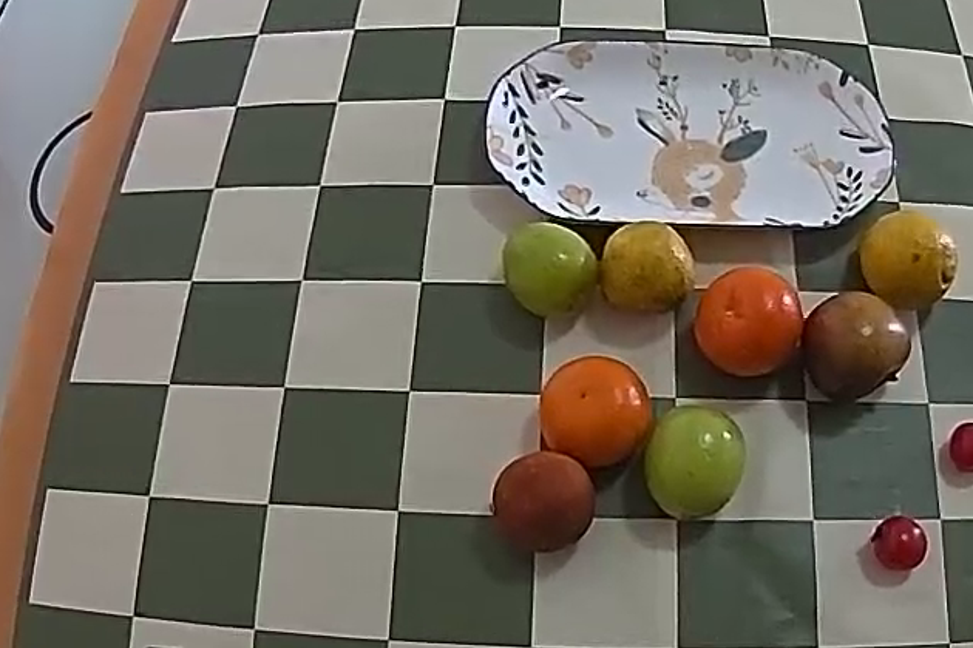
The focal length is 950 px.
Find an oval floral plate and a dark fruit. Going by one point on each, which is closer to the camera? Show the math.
Oval floral plate: at (748, 135), depth ≈ 62.9 cm
Dark fruit: at (542, 497), depth ≈ 48.6 cm
Compare the depths: 48.6 < 62.9
Closer to the camera: dark fruit
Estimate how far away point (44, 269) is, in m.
0.587
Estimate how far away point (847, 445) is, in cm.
54.8
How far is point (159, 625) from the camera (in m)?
0.494
